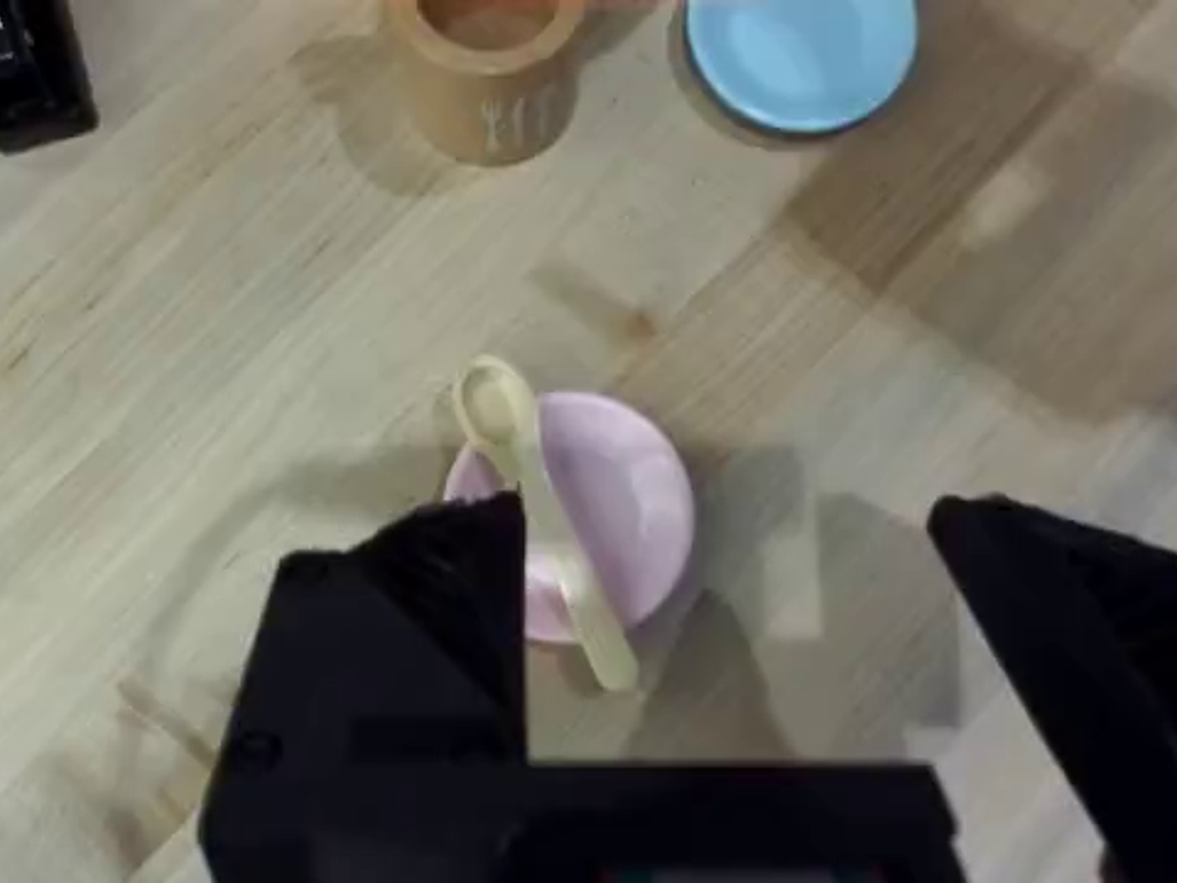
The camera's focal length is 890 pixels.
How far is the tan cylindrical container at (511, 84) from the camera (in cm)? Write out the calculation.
Real span ≈ 5.2 cm
Edge pixels: (408, 82), (575, 82)
Span in pixels = 575 - 408 = 167 px
Depth = focal length × real span / span in pixels = 890 × 5.2 / 167 = 27.7 cm
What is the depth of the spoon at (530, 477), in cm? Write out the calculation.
Real span ≈ 11.1 cm
Edge pixels: (473, 362), (634, 685)
Span in pixels = √((634 - 473)² + (685 - 362)²) = 361 px
Depth = focal length × real span / span in pixels = 890 × 11.1 / 361 = 27.4 cm
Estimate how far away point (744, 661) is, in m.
0.288
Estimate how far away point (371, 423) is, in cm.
29.5
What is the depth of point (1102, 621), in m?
0.128
